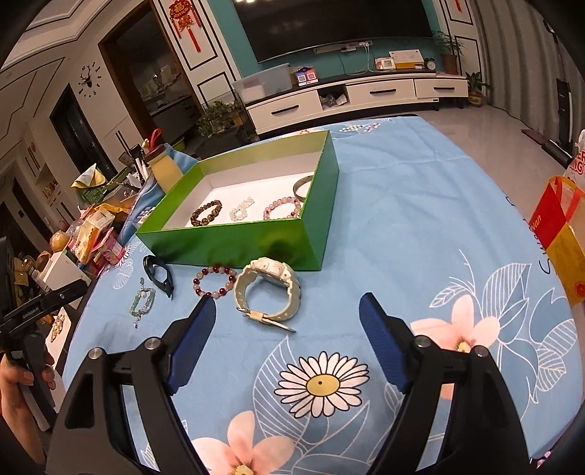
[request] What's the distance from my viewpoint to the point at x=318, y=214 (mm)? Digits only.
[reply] 230
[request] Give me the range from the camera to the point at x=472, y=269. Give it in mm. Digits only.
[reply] 167
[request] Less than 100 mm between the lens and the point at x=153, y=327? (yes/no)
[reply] No.
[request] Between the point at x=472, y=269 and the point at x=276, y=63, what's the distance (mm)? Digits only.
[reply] 2169
